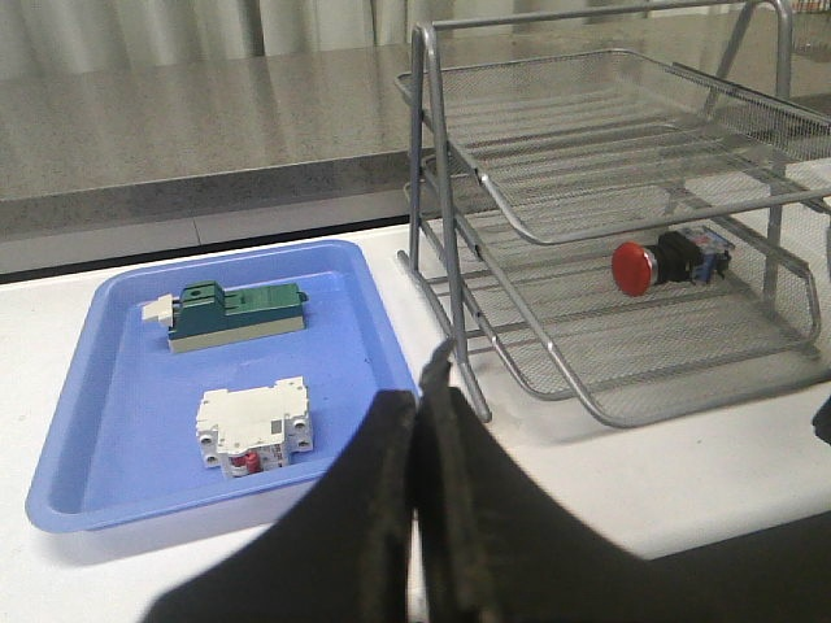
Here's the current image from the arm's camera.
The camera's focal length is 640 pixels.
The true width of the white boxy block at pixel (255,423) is 3 inches.
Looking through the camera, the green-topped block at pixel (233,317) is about 23 inches away.
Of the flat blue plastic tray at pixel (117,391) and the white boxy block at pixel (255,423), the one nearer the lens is the white boxy block.
